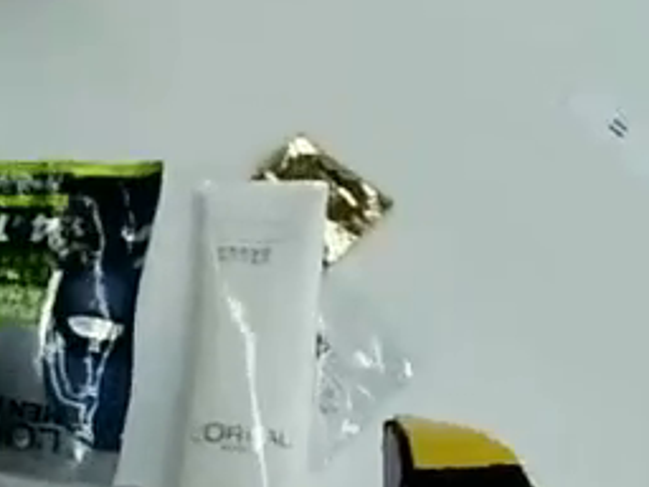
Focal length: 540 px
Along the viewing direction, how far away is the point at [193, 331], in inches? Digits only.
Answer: 9
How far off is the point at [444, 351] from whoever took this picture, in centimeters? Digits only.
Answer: 23
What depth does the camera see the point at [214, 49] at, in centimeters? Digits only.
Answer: 32
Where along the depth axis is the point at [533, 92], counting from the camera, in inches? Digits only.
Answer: 13
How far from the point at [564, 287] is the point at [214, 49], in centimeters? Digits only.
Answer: 25
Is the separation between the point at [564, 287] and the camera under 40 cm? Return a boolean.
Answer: True
